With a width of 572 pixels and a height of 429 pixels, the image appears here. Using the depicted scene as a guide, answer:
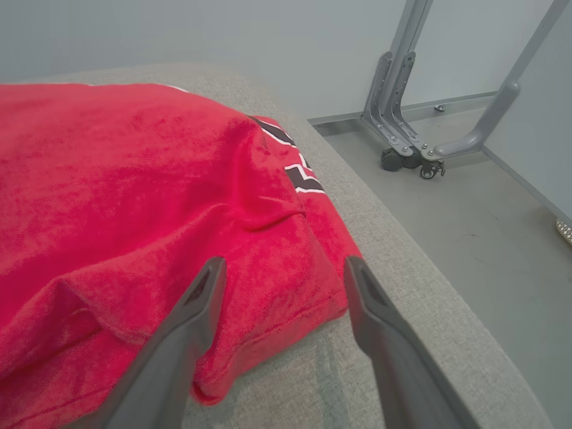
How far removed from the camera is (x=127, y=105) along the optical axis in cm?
13.4

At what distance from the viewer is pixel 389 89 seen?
907 mm

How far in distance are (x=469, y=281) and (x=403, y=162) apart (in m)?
0.420

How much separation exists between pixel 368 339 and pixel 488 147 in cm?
105.3

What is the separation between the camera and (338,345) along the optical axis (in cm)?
13.3

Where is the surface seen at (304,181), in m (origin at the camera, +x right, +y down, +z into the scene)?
(0.010, -0.020, 0.178)

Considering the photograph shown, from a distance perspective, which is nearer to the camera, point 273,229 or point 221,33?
point 273,229

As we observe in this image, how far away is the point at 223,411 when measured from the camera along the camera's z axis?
110mm

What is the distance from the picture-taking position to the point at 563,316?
1.981ft

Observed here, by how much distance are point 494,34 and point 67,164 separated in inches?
48.58

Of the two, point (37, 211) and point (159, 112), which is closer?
point (37, 211)

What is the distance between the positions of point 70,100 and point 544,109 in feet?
3.043

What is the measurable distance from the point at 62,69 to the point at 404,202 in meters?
0.862

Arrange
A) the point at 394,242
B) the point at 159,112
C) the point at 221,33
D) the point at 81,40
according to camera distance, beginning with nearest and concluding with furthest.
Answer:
the point at 159,112
the point at 394,242
the point at 81,40
the point at 221,33

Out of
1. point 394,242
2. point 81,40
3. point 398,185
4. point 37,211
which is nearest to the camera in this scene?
point 37,211

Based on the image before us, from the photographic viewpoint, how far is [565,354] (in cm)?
52.7

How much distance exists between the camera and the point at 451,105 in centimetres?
122.7

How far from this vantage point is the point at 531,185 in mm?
765

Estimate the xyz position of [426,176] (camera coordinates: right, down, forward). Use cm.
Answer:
(43.8, -12.1, 95.1)

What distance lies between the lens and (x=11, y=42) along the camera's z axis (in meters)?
0.470

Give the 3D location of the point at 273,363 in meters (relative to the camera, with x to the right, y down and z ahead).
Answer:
(-0.006, 0.065, 0.124)

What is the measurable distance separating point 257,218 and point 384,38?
2.728 ft

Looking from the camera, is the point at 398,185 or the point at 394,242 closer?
the point at 394,242
